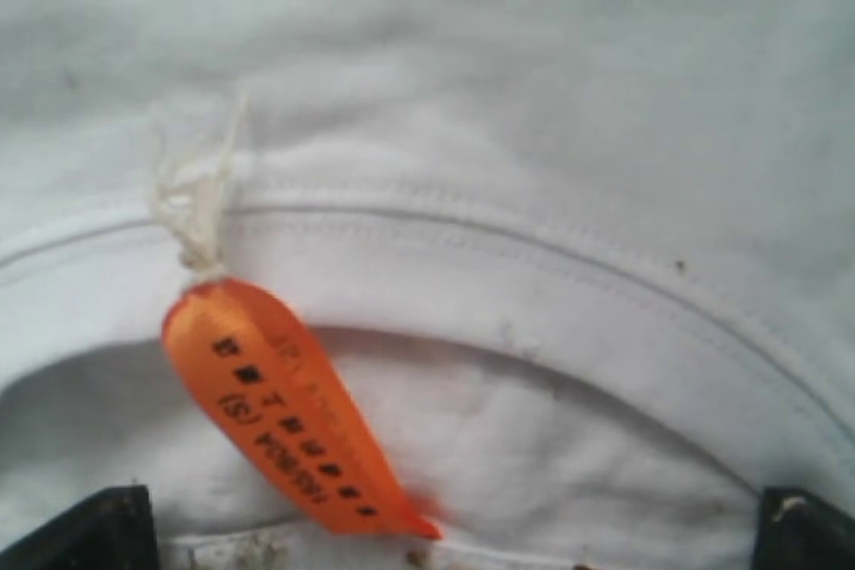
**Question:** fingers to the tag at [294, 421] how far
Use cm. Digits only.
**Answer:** 3.5

